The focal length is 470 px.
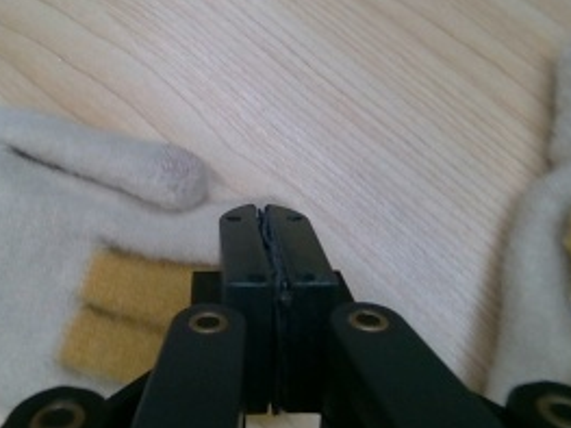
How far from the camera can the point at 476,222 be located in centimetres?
16.1

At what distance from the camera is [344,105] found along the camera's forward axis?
17.0 cm

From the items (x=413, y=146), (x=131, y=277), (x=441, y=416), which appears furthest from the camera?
(x=413, y=146)

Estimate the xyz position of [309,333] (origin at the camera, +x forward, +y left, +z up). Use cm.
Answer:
(7.7, -0.4, -1.9)

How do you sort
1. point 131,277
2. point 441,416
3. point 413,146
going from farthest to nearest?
point 413,146 > point 131,277 > point 441,416

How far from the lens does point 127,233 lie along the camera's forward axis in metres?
0.132

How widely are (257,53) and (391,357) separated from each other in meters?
0.137

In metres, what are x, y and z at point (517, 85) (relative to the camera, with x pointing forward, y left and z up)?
(0.179, -0.081, 0.046)

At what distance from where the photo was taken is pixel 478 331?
0.491 ft

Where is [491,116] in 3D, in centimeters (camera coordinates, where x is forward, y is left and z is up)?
(17.4, -7.1, 3.4)

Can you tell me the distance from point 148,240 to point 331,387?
0.248 feet

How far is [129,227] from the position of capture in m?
0.133

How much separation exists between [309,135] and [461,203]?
0.054 metres

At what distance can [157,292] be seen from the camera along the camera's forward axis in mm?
125

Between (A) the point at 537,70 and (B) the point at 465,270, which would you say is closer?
(B) the point at 465,270

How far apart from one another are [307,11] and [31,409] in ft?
0.552

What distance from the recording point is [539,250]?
15.1 centimetres

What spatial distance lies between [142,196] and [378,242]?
2.97 inches

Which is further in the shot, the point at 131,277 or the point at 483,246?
the point at 483,246

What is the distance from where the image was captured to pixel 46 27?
6.68 inches

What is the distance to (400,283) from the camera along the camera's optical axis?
0.152 m

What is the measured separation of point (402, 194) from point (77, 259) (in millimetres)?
104

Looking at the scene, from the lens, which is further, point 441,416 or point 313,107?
point 313,107
